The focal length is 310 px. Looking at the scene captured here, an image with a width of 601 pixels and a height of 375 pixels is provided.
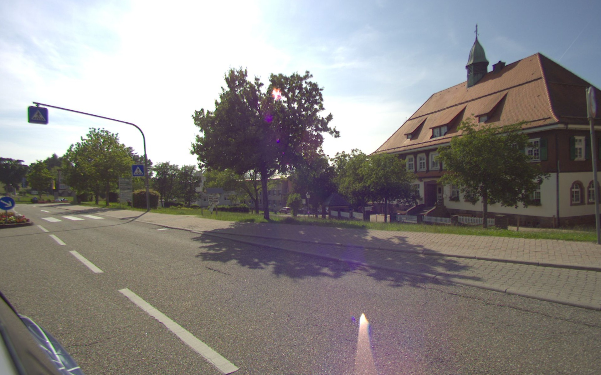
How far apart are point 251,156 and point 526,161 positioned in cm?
1963

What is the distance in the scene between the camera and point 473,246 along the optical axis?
6.98 metres

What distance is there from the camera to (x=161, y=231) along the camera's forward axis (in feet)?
41.2

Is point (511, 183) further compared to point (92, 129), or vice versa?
point (92, 129)

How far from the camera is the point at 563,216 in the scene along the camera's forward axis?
977 inches

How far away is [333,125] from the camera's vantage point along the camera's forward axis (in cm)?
1156

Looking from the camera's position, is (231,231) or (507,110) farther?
(507,110)

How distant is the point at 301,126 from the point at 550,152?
24533 mm

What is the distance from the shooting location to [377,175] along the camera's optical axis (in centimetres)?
3306

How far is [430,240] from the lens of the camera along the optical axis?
25.7 ft

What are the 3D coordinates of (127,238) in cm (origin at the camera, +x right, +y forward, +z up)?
(-559, 1039, -167)

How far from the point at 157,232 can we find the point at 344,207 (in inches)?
1532

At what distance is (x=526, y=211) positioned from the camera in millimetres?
26959

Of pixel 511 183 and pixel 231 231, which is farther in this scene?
pixel 511 183

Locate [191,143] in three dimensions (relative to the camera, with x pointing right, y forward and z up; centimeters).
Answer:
(-455, 1357, 181)

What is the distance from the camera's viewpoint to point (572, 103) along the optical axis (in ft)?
88.5

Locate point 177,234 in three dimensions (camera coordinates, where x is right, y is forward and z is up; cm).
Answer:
(-415, 1096, -166)

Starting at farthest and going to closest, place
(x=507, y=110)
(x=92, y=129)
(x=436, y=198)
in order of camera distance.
(x=92, y=129)
(x=436, y=198)
(x=507, y=110)

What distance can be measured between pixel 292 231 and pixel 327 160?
411 cm

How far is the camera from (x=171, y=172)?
56.2 metres

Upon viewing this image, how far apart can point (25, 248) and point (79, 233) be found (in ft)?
10.3

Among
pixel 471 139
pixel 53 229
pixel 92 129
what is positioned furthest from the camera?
pixel 92 129

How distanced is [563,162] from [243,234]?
27383 millimetres
